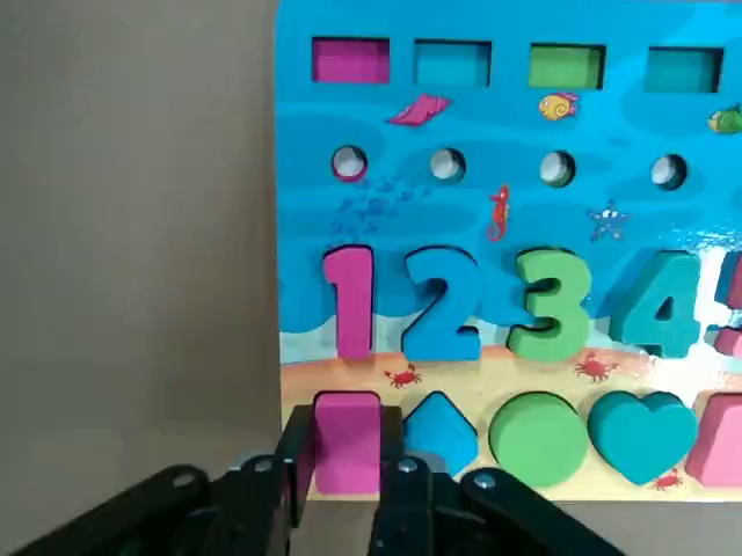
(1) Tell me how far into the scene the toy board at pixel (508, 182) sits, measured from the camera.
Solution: The camera is 5.8 inches from the toy board at pixel (508, 182).
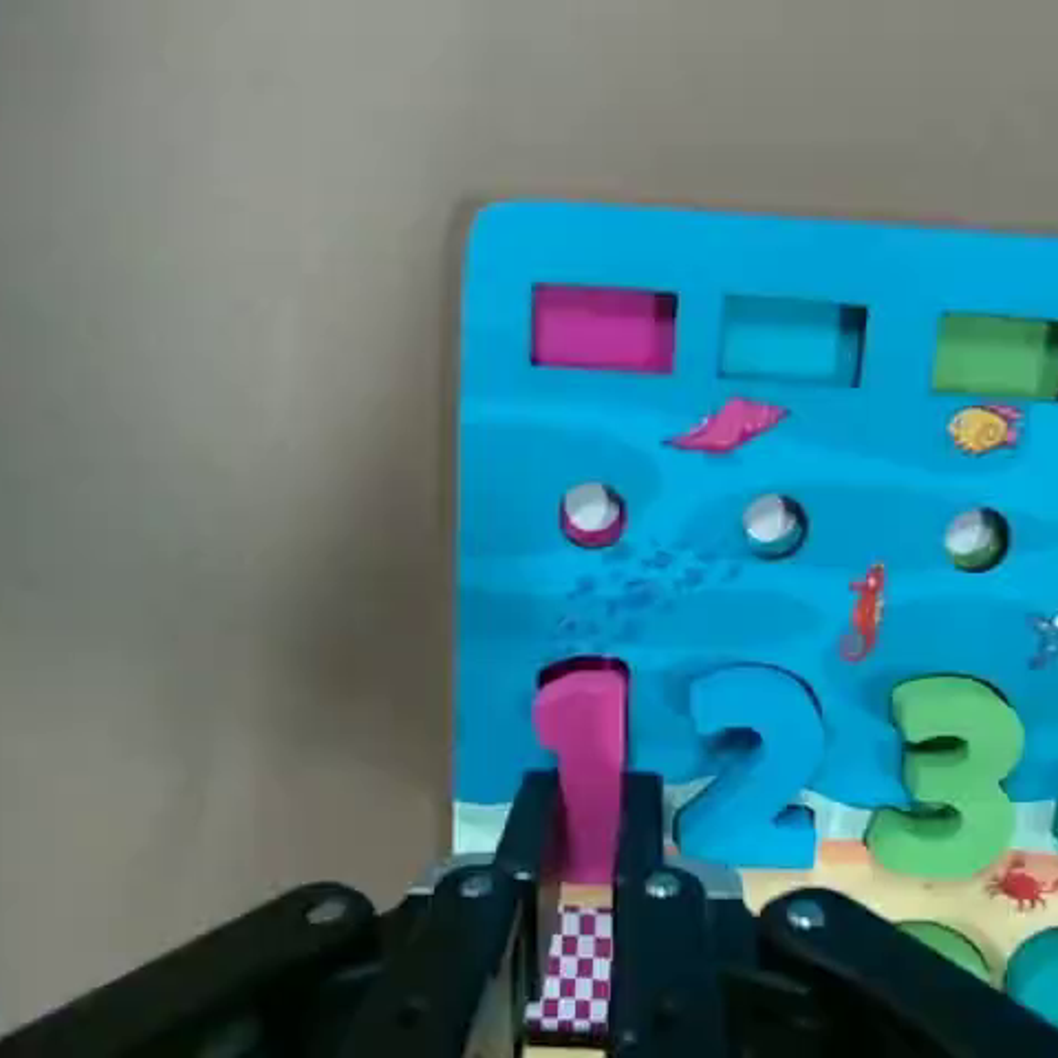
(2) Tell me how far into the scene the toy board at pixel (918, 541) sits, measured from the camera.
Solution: The camera is 6.0 inches from the toy board at pixel (918, 541).
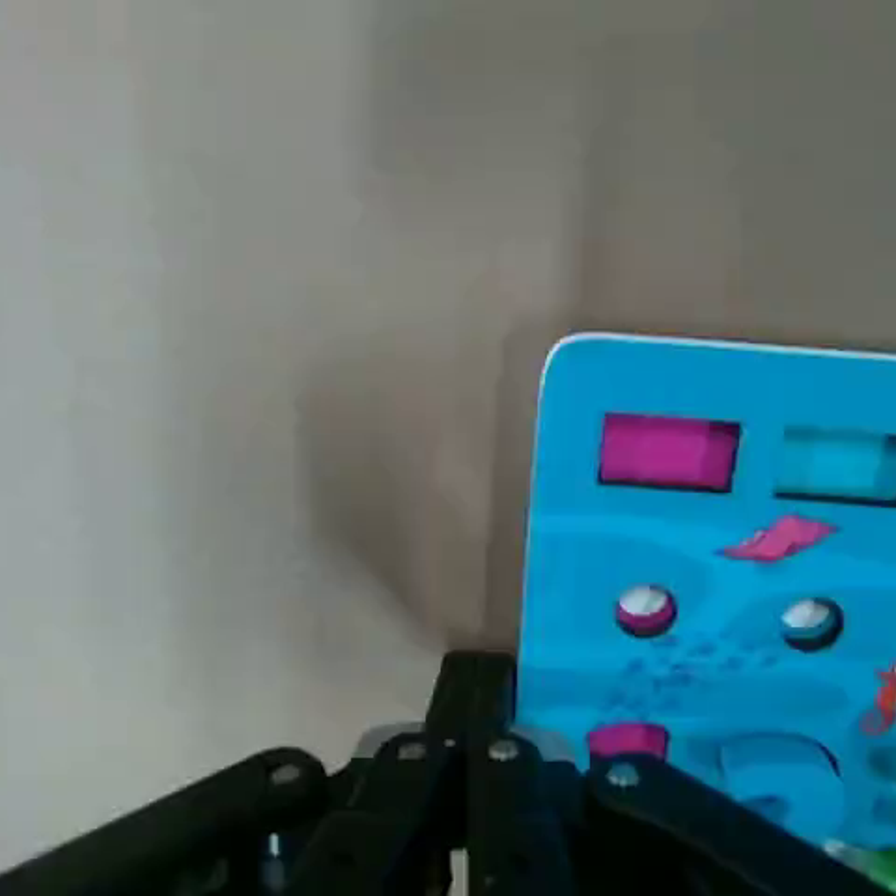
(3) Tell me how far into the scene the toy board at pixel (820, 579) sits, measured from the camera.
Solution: The camera is 5.3 inches from the toy board at pixel (820, 579).
